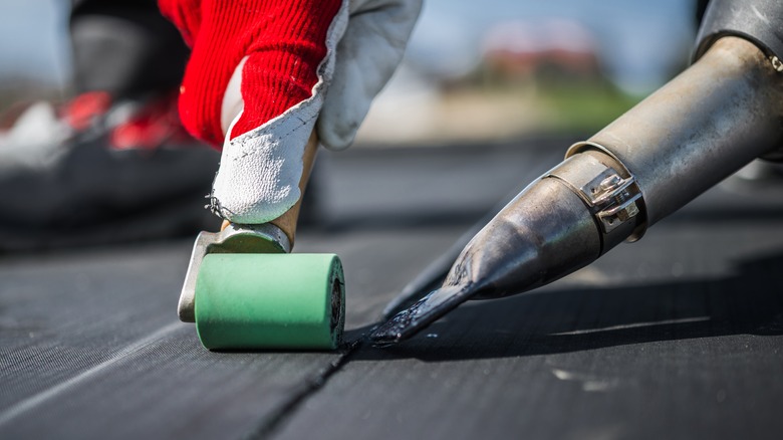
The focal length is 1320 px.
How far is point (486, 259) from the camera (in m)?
0.382
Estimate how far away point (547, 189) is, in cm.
38.6
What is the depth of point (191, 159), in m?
0.461
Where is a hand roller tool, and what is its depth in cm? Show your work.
Position in the image: (264, 286)
Edge pixels: (182, 290), (344, 284)
Span in pixels = √((344 − 182)² + (290 − 284)²) = 162 px
Real span ≈ 4.7 cm
Distance = focal length × real span ÷ span in pixels = 1320 × 4.7 ÷ 162 = 38.3 cm
